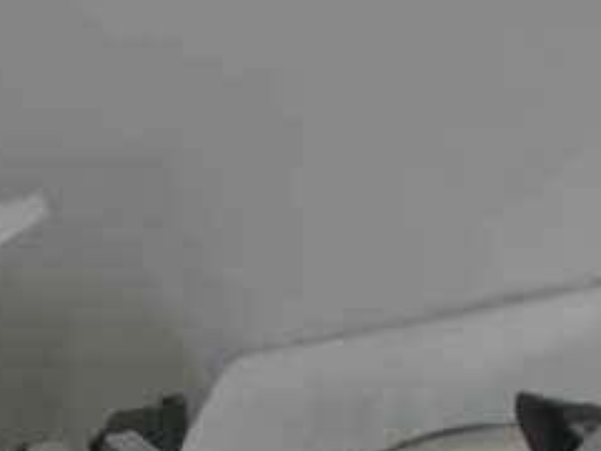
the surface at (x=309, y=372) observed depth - 0.71 metres
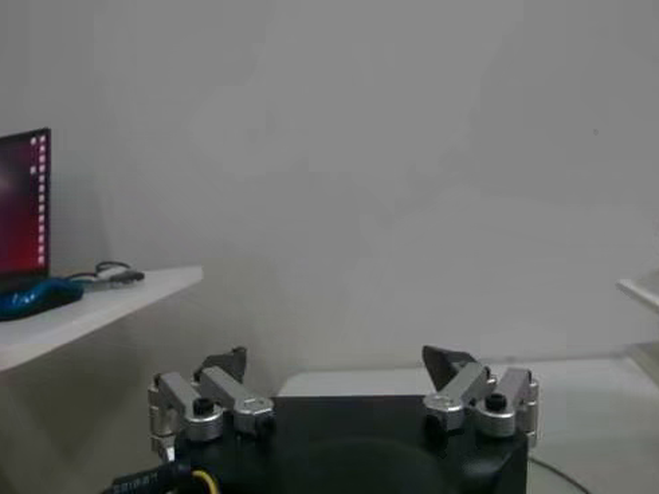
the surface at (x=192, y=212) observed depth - 0.76 metres
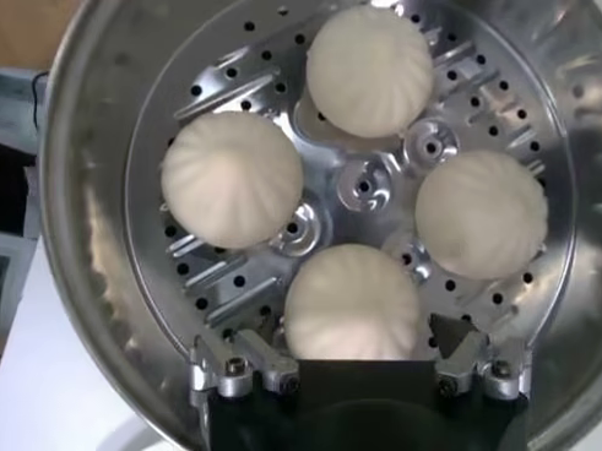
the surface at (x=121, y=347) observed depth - 0.18 metres
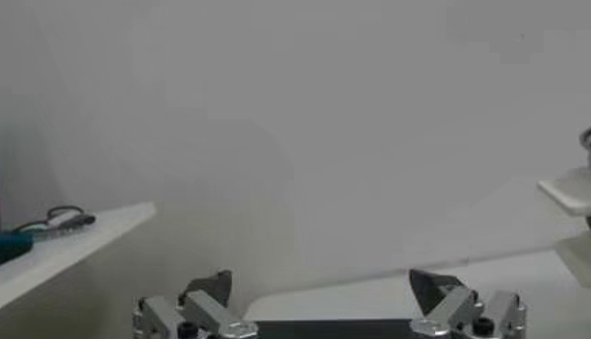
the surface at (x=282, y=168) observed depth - 0.73 metres
